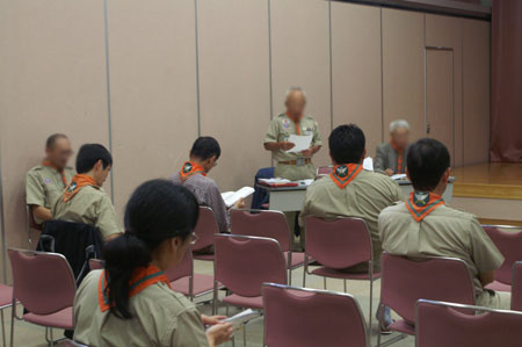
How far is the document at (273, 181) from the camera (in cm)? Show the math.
Edges: (258, 181), (291, 181)
True size: about 31.9 cm
Size in pixels = 291 - 258 = 33 px
Focal length: about 870 px
Distance = focal length * true size / size in pixels = 870 * 31.9 / 33 = 841.0 cm
